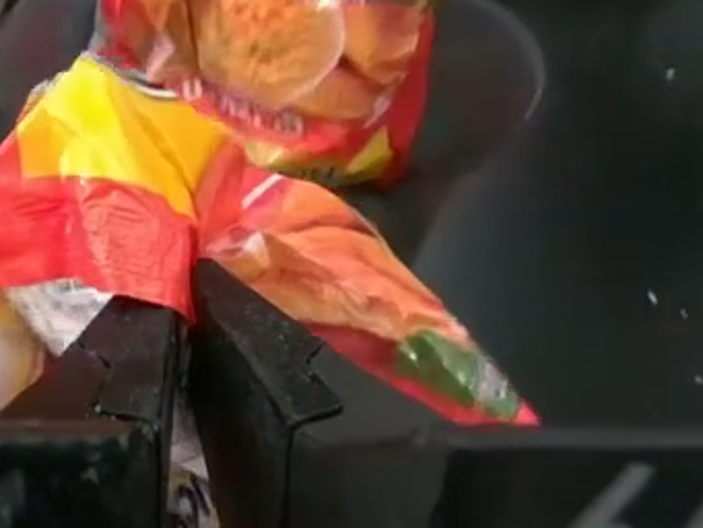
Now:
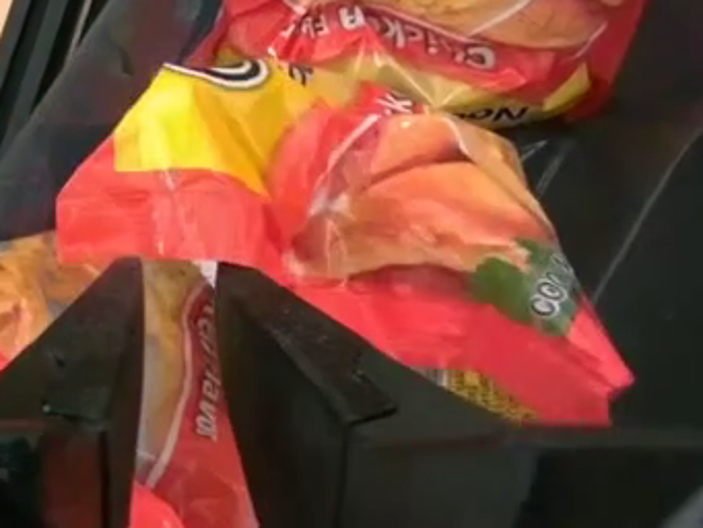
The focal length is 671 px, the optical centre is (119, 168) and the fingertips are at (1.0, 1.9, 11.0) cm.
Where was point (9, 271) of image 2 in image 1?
out of view
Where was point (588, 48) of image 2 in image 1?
[376, 120]
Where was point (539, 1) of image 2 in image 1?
[328, 79]
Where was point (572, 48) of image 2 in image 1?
[360, 119]
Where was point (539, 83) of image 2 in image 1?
[339, 148]
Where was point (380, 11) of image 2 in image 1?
[214, 84]
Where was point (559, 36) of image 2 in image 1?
[348, 109]
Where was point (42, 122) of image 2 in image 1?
out of view
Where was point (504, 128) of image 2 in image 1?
[326, 190]
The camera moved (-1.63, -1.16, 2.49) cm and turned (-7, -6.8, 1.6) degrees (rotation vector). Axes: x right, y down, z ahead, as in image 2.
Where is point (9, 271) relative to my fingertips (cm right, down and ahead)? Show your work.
Same point in image 1: out of view, so can't triangulate
Depth by eye ≈ 11.6 cm
Right of the camera = (x − centre x) × depth ÷ focal length = (9 − 119) × 11.6 ÷ 671 = -1.9 cm
Down from the camera = (y − centre y) × depth ÷ focal length = (271 − 168) × 11.6 ÷ 671 = 1.8 cm
Offset = (right, down, depth) − fingertips = (-1.9, 1.8, 11.6) − (1.0, 1.9, 11.0) = (-2.9, -0.1, 0.6) cm
If I closed now, would that point be between the fingertips? maybe
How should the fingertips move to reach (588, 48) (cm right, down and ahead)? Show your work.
Same point in image 1: (376, 120)
Lens distortion: small
Without the rotation = (376, 120) rotated by (7, 6.8, -1.6) degrees = (475, 22)
Parallax in x = 475 − 588 = -113 px
Pixels from centre = 475 − 119 = 356 px
Depth = (focal length × move right − pixels from centre × move ahead) ÷ parallax = (671 × (-1.63) − 356 × 2.49) ÷ (-113) = (-1093.73 − 886.44) ÷ (-113) = -1980.17 ÷ (-113) = 17.5 cm
Right of the camera ≈ 12.4 cm
Down from the camera ≈ -3.2 cm
Offset = (right, down, depth) − fingertips = (12.4, -3.2, 17.5) − (1.0, 1.9, 11.0) = (11.4, -5.1, 6.5) cm
If I closed now, would that point be between the fingertips? no
